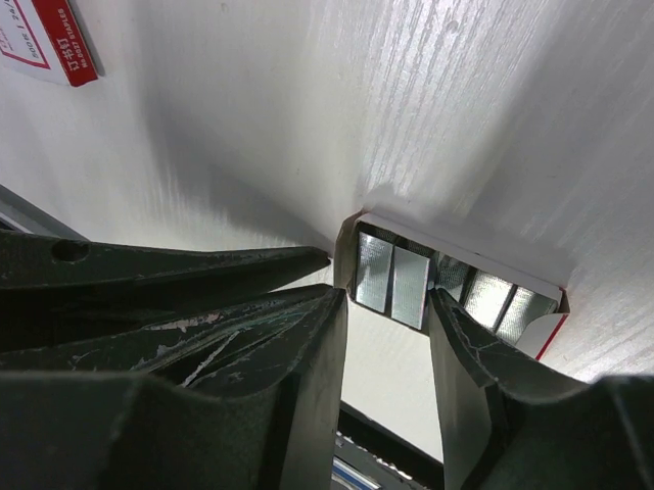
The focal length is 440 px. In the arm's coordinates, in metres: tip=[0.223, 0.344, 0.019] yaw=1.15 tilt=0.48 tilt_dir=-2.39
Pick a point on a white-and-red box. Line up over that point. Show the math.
White-and-red box: at (37, 35)
Spot straight below the gripper: (392, 287)
Offset right in the picture ≈ -0.127 m
Offset up in the picture ≈ 0.069 m
Picture right, in the arm's axes = (cos(yaw), sin(yaw)) = (cos(1.15), sin(1.15)) = (0.408, 0.913)
Picture up, in the arm's axes = (-sin(yaw), cos(yaw)) = (-0.913, 0.408)
Move = offset right × picture right + offset up × picture up = -0.127 × (0.408, 0.913) + 0.069 × (-0.913, 0.408) = (-0.115, -0.088) m
New position = tip + move = (0.223, 0.344) + (-0.115, -0.088) = (0.108, 0.256) m
Distance to move = √((-0.115)² + (-0.088)²) = 0.145 m
Lined up to begin with (within 0.02 m)? 0.145 ≥ 0.02, so no
